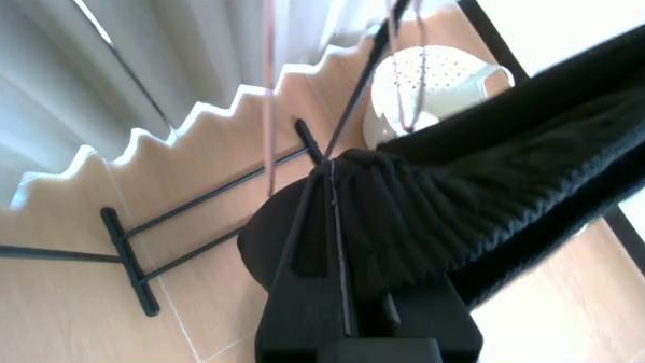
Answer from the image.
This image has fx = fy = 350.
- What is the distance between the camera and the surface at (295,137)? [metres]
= 1.397
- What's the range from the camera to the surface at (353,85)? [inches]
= 58.6
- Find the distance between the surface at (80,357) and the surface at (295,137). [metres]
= 1.034
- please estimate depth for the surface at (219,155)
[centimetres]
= 133.6
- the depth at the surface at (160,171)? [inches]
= 50.8
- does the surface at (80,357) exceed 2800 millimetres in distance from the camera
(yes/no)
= no
